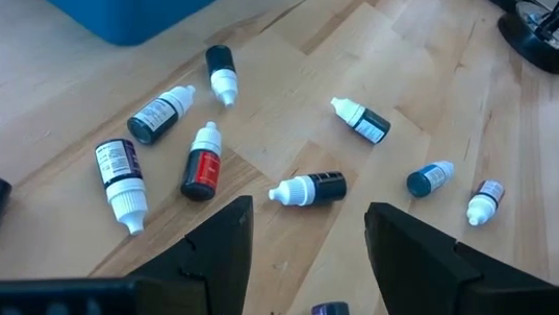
Question: Wedging a spacer between the bottle located at (155, 119) and the white cap located at (294, 193), should it be placed just left or right of the white cap located at (294, 193) in the image?
Answer: left

Question: Which way must the camera pan, left or right, for the bottle located at (155, 119) to leave the frame without ever passing the middle?
Answer: right

Question: Trimming the picture strip by strip from its bottom, does the bottle located at (155, 119) survive longer than the white cap located at (294, 193)?
Answer: yes

